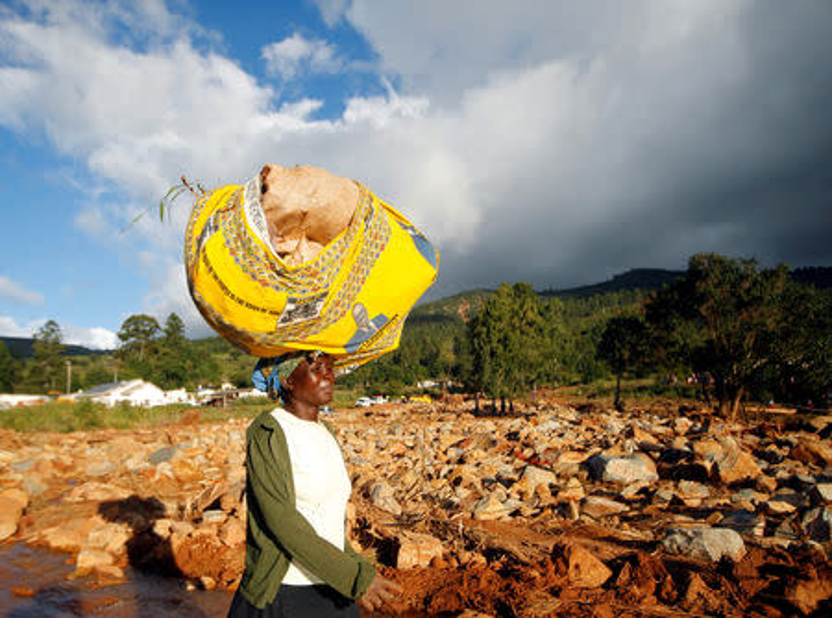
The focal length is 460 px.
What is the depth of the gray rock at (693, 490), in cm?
574.0
